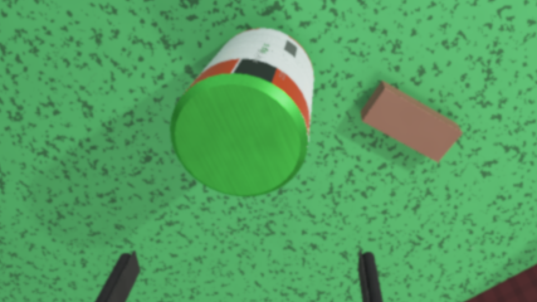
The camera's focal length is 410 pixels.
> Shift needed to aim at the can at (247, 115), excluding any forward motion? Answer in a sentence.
Slide 8mm left and 29mm up.
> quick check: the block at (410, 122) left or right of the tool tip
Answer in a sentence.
For the block at (410, 122), it's right.
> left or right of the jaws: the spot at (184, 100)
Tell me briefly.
Left, I think.
